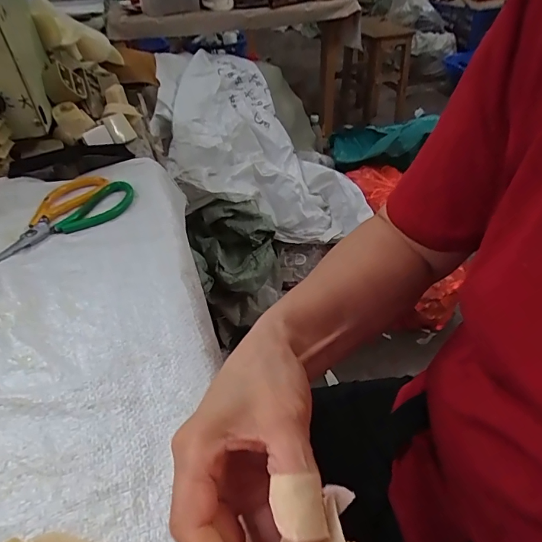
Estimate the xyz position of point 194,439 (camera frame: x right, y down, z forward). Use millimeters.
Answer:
(-34, 76, 187)

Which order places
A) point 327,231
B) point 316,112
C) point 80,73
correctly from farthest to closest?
point 316,112
point 327,231
point 80,73

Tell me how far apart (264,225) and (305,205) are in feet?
0.539

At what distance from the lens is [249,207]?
1.018m

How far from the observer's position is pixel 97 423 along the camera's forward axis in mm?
286

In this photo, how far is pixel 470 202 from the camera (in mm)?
276

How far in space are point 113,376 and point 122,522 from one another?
0.103 m

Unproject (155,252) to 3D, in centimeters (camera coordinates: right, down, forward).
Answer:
(-11.8, -1.9, 42.8)

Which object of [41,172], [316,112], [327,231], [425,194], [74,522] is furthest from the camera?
[316,112]

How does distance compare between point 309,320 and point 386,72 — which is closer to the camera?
point 309,320

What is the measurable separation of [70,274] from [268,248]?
691 mm

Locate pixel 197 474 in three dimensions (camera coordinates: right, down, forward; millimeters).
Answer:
(-31, 86, 176)

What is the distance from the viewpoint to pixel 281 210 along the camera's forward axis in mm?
1117

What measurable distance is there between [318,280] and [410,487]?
18.1 cm

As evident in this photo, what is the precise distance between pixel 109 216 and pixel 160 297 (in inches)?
6.14

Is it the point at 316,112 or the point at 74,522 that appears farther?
the point at 316,112

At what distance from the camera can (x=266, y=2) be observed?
145.1cm

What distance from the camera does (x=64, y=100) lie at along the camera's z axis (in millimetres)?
613

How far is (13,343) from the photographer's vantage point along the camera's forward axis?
1.093 ft

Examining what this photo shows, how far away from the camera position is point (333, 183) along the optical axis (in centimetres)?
124.2

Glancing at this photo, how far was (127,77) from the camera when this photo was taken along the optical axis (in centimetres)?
78.6

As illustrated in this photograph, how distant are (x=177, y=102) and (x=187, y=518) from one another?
3.627 ft

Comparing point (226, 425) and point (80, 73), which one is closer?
point (226, 425)
